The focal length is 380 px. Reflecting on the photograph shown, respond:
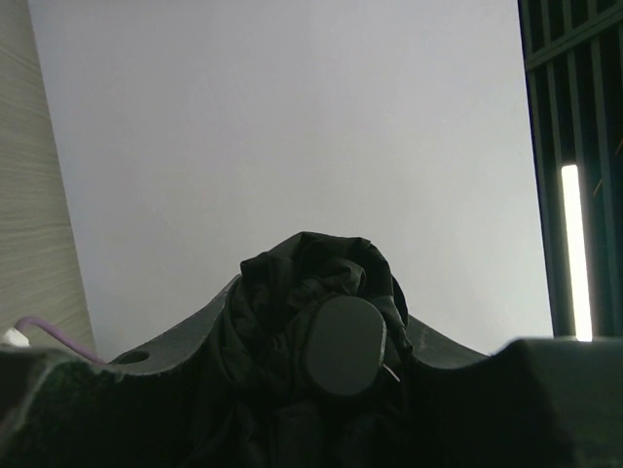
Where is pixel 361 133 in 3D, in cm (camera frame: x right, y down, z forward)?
(9.6, -20.0, 74.4)

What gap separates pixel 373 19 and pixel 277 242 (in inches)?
18.47

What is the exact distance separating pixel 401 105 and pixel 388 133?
6.0cm

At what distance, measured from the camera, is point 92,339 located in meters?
0.671

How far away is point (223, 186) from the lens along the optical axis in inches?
28.54

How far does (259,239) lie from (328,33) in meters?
0.417

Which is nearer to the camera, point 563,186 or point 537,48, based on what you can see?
point 563,186

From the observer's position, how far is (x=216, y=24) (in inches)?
28.00

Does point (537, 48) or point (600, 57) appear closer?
point (600, 57)

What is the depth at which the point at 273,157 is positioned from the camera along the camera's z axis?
2.400 ft

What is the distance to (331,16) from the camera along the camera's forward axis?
0.729 metres

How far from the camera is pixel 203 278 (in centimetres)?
72.9

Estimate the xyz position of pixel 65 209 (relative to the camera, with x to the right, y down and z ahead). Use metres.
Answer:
(-0.423, -0.046, 0.648)

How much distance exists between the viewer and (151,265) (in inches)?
28.24

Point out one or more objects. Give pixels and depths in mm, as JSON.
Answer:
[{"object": "oval black cap", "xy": [341, 341], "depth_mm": 78}, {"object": "folded fabric", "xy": [292, 292], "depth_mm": 92}]

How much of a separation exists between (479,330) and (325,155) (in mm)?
477

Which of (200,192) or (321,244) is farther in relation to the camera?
(200,192)

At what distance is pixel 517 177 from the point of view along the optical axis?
2.555 feet
